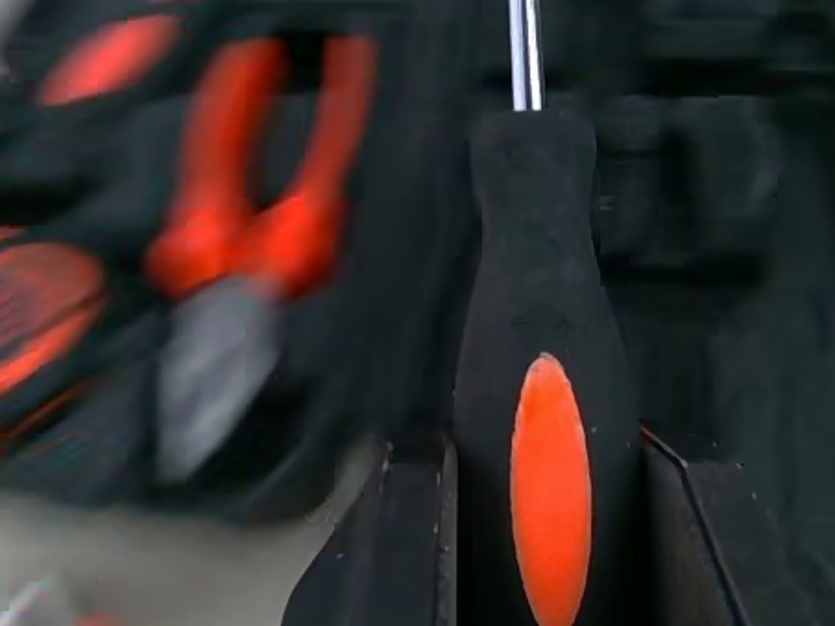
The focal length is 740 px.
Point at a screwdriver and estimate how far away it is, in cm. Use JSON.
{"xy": [538, 479], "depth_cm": 7.7}
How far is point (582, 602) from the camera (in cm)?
7.6
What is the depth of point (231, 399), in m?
0.173
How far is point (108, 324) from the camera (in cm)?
18.3
